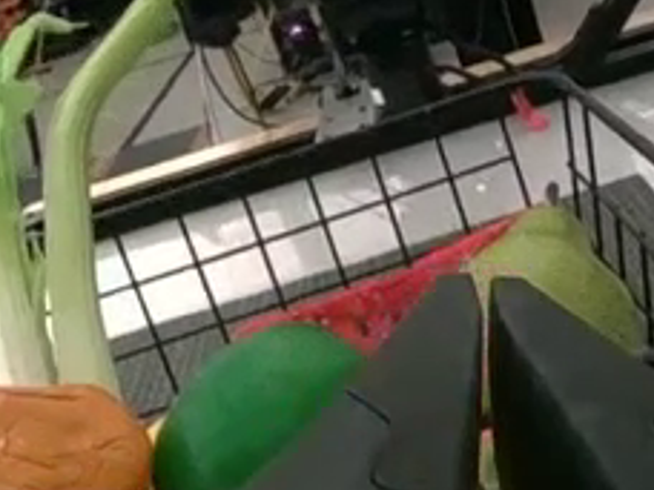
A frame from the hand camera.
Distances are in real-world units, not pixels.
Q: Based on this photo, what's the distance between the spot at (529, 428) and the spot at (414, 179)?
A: My estimate is 43.1 centimeters.
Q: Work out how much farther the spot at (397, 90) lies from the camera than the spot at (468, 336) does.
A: Around 49.4 centimeters deeper.
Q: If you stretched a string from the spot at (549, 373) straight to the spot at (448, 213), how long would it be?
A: My estimate is 39.3 centimeters.
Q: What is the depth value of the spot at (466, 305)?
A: 9.5 centimeters.
